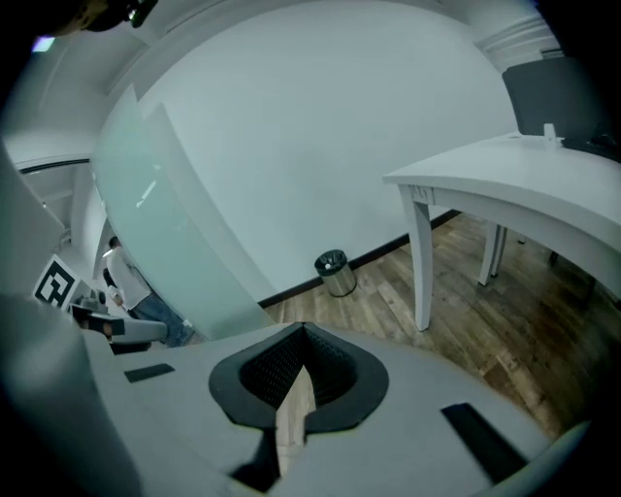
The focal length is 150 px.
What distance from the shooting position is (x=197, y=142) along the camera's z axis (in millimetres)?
781

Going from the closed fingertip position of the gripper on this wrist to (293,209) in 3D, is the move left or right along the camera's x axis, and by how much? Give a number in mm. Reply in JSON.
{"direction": "left", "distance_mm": 109}

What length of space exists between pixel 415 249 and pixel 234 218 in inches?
44.63

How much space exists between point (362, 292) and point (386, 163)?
0.986 meters

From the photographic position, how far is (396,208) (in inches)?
42.33

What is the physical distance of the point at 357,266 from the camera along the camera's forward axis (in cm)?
126.3

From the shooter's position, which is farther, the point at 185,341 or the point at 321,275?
the point at 185,341

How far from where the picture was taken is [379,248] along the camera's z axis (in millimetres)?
1208

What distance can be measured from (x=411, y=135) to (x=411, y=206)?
107.1 cm

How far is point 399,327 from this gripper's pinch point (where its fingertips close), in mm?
848

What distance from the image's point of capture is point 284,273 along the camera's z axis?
1.252 metres

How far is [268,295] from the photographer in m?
1.339

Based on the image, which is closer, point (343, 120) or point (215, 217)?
point (343, 120)

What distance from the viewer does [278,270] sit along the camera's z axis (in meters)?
1.235

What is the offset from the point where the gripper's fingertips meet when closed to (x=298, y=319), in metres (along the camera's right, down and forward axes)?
(-0.080, 0.493, 0.969)

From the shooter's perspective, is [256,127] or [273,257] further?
[273,257]

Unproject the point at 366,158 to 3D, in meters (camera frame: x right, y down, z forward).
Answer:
(0.409, -0.657, 0.918)

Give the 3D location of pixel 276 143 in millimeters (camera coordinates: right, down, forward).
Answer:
(-226, -722, 850)

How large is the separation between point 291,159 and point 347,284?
3.206 ft

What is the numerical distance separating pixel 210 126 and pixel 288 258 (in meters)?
1.196

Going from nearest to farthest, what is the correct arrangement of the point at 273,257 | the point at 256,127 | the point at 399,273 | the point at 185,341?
the point at 256,127
the point at 399,273
the point at 273,257
the point at 185,341

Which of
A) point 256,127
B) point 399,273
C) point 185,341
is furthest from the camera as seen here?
point 185,341

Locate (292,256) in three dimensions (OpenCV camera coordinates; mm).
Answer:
(-139, 57, 1193)

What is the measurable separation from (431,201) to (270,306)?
1.463 meters

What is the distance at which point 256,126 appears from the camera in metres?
0.793

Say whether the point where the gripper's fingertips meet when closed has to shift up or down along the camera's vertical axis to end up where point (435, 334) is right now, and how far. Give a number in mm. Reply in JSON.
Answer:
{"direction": "down", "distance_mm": 371}

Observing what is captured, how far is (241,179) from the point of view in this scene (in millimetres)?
928
